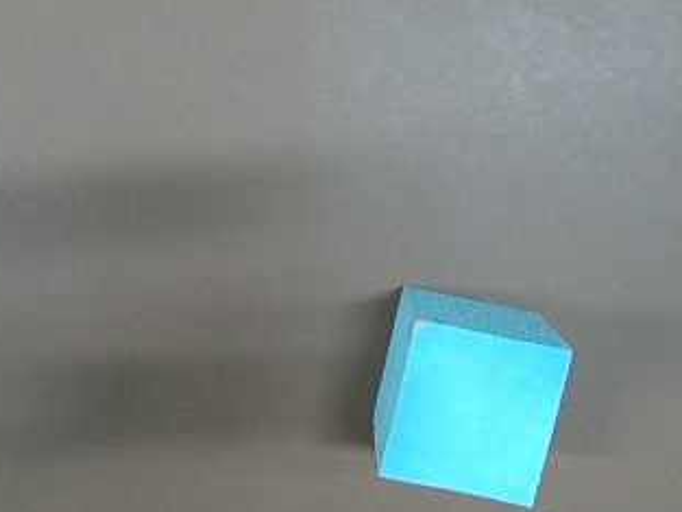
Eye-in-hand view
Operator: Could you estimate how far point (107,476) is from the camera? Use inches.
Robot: 14.7 inches
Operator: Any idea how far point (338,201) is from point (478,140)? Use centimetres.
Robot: 6.3 centimetres
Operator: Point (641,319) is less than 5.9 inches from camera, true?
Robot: No
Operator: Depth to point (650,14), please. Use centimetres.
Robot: 33.8 centimetres
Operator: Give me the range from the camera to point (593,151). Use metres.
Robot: 0.347 metres
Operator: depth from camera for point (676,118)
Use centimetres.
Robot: 34.5 centimetres
